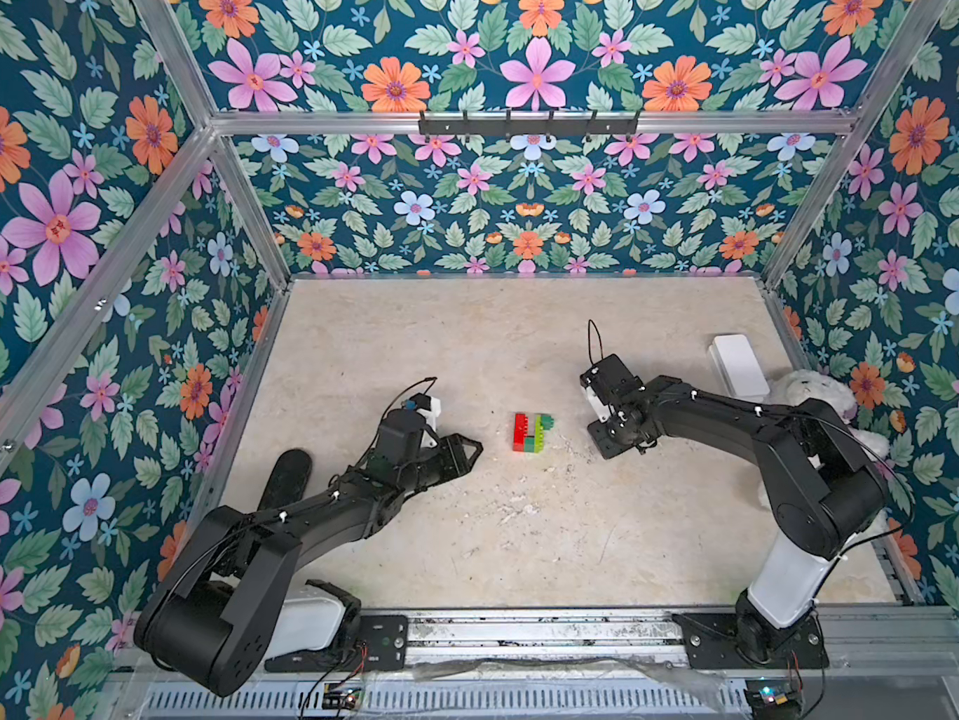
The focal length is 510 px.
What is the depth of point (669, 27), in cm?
83.1
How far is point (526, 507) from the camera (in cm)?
88.3
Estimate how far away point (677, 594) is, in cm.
79.9
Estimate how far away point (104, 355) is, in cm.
73.7
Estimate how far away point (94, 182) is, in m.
0.716
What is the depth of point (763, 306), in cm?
118.6
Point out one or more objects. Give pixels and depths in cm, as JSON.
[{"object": "black hook rail", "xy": [426, 127], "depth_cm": 93.1}]
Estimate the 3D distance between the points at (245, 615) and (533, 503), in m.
0.538
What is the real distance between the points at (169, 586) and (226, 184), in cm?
81.5
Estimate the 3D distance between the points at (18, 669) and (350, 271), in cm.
85.9
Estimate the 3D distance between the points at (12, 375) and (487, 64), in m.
0.790
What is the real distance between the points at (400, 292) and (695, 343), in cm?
67.1
